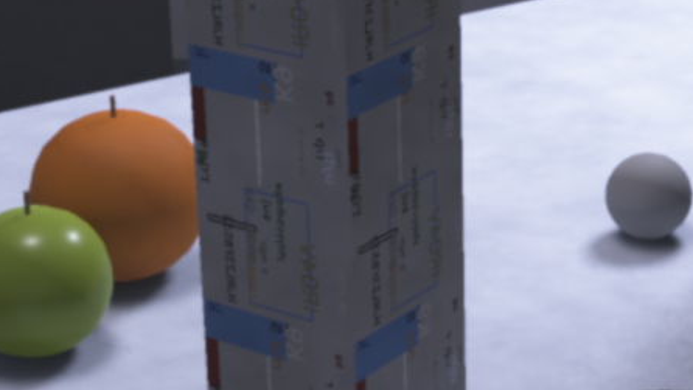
Which object, the ball at column 648, row 195 or the box at column 330, row 176, has more distance to the camera? Tell me briefly.
The ball, by depth.
Please report the distance between the lens and the spot at pixel column 477, row 244. Answer in a sentence.
I'd say 1.059 m.
whether the spot at pixel column 386, row 257 is farther from the viewer than the spot at pixel column 484, row 30
Write 1 for yes and 0 for no.
0
how much behind the spot at pixel column 426, row 330 is the spot at pixel column 134, row 128
Tell me briefly.
Roughly 0.132 m farther from the camera.
